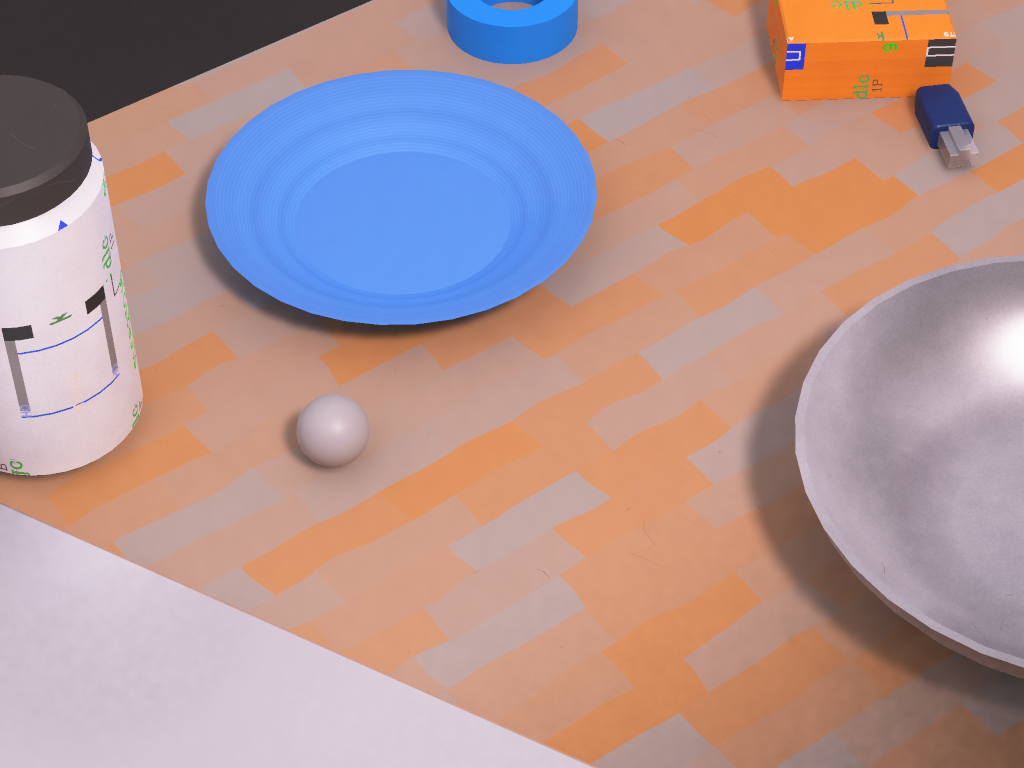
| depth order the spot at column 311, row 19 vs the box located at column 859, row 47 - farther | spot at column 311, row 19 |
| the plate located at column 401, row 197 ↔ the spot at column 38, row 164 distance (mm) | 207 |
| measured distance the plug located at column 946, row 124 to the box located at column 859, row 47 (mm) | 47 |
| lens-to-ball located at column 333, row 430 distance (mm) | 763 |
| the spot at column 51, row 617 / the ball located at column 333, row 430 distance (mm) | 113 |
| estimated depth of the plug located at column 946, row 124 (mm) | 892 |
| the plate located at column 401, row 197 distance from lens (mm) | 875 |
